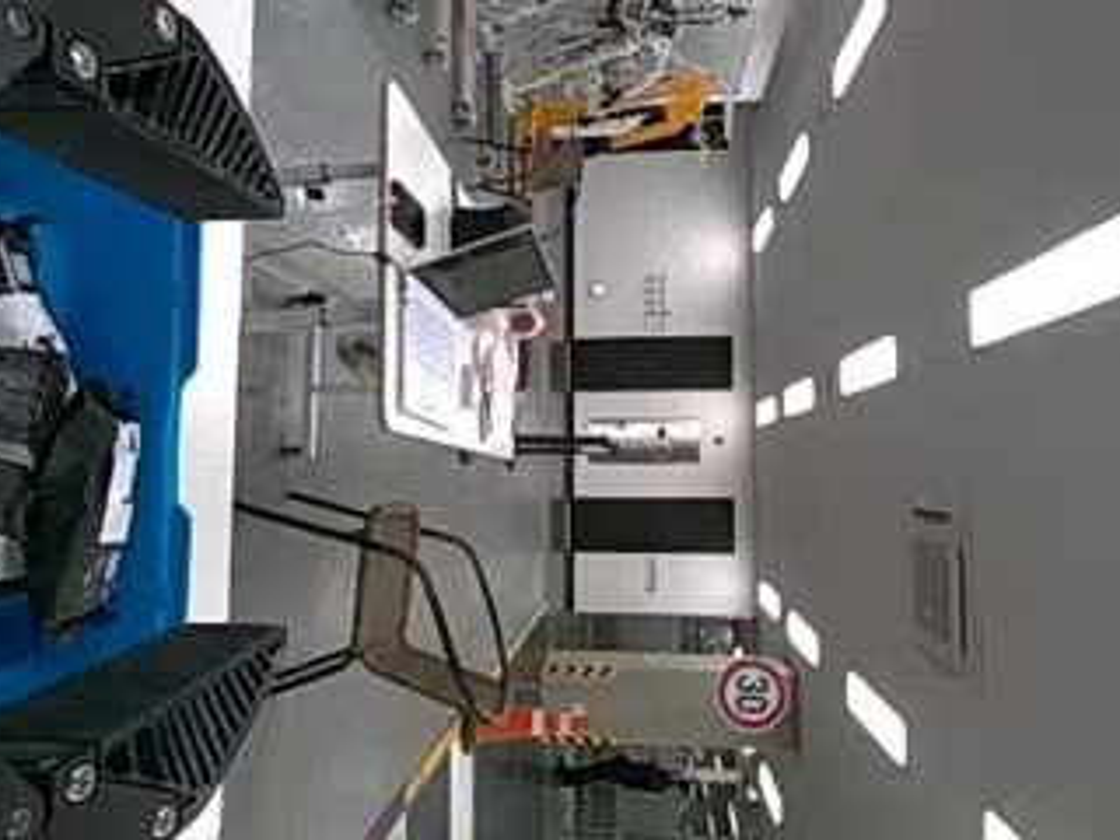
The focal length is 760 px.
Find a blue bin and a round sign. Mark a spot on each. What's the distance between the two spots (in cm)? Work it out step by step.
Blue bin: pixel (120, 253), depth ≈ 46.1 cm
Round sign: pixel (754, 691), depth ≈ 469.4 cm
Difference in the image plane ≈ 233.4 cm
Depth difference = 469.4 - 46.1 = 423.3 cm
Straight-line distance = sqrt(difference in the image plane^2 + depth difference^2) = sqrt(233.4^2 + 423.3^2) = 483.4 cm
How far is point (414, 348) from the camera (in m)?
1.330
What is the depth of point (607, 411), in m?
9.365
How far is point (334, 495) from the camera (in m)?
2.777
